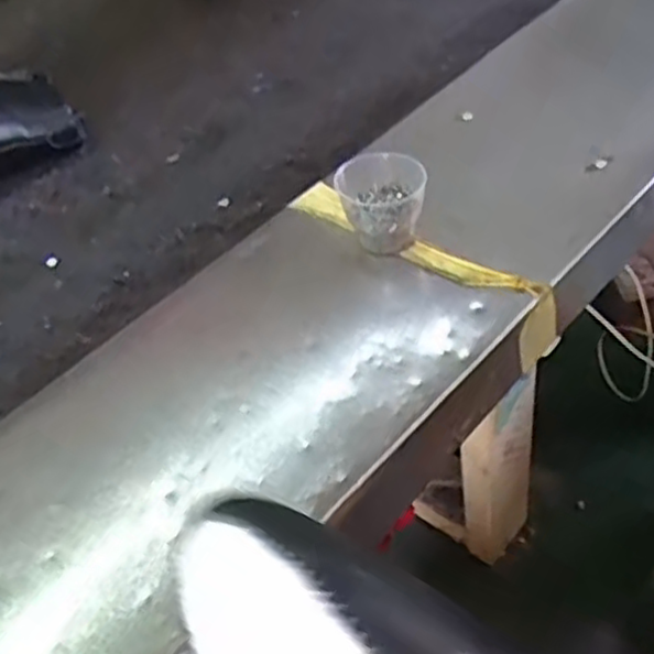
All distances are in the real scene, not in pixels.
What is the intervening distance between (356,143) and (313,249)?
8.35 inches

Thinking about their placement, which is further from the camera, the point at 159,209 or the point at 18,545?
the point at 159,209

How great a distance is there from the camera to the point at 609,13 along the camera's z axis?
845mm

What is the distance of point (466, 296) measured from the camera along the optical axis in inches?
21.19

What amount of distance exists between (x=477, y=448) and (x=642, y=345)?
0.860 feet

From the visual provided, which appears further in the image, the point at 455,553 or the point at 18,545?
the point at 455,553

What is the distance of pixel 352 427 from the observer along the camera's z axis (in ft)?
1.570

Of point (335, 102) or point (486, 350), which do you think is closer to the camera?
point (486, 350)

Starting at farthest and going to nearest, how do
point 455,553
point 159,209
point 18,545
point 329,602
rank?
1. point 455,553
2. point 159,209
3. point 18,545
4. point 329,602

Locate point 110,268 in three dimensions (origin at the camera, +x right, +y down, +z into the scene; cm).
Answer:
(-17.7, -4.5, 68.8)

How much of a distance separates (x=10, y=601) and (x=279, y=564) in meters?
0.219

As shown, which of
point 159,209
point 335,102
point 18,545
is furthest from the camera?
point 335,102

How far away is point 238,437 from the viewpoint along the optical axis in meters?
0.486

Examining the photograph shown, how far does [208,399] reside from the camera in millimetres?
508

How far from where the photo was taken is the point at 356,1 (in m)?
0.976

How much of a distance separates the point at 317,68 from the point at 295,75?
25mm

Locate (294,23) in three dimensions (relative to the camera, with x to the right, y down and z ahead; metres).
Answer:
(-0.032, -0.336, 0.952)

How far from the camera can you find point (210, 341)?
54.3 cm

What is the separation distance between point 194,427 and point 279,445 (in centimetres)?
5.7

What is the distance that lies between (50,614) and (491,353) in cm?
30.0

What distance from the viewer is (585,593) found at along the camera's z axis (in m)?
1.142

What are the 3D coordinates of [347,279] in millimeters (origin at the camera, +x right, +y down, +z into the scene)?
(16, -33, 580)

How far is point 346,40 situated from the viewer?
0.902 metres
